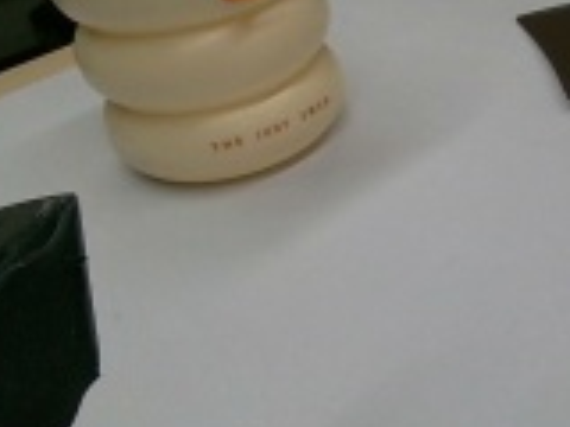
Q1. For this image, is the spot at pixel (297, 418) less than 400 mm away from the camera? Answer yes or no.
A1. Yes

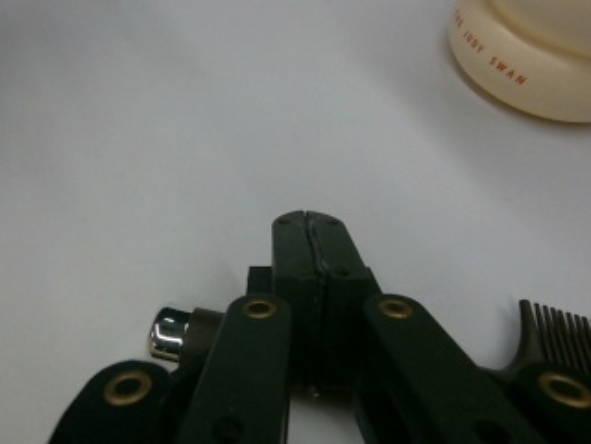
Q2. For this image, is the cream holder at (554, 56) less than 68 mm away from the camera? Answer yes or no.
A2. No

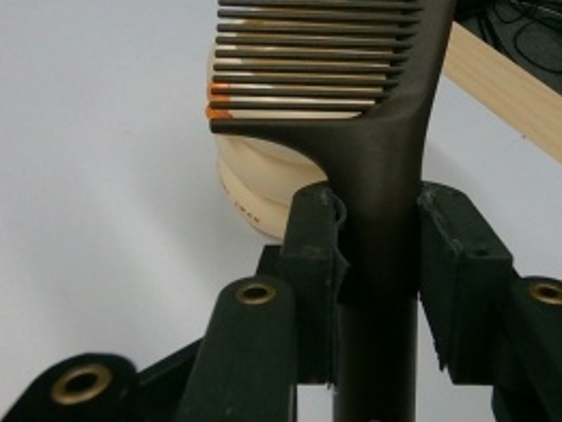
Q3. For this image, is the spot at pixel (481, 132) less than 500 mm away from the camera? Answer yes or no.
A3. Yes

